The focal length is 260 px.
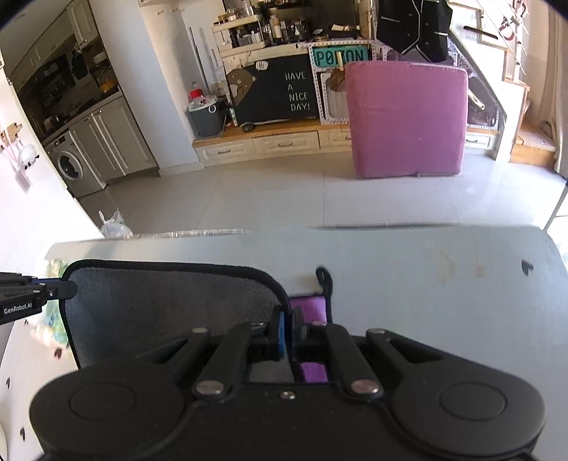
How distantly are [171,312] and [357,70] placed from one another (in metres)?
1.449

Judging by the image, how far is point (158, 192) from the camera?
1.971m

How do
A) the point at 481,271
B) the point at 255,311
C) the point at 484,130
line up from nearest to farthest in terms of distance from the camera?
the point at 255,311
the point at 481,271
the point at 484,130

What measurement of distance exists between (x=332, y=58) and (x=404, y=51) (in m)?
0.441

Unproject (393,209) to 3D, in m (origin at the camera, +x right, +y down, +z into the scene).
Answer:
(0.580, -0.206, 1.393)

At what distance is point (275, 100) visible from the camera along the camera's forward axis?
162.0 centimetres

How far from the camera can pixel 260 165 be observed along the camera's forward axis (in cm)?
188.5

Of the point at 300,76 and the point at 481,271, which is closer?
the point at 481,271

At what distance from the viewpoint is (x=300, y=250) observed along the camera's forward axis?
376 millimetres

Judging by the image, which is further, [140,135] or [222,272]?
[140,135]

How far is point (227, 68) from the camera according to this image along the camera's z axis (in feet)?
4.836

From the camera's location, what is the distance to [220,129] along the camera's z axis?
1.866 meters

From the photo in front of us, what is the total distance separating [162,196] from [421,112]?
1.926 metres

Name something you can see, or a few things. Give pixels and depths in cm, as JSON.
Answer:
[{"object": "table", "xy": [426, 269], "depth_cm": 31.5}]

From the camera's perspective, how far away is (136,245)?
17.83 inches

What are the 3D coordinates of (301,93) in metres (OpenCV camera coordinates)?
(0.076, -1.014, 1.556)

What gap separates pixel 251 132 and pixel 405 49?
1.208m

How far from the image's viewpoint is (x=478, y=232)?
1.088 ft
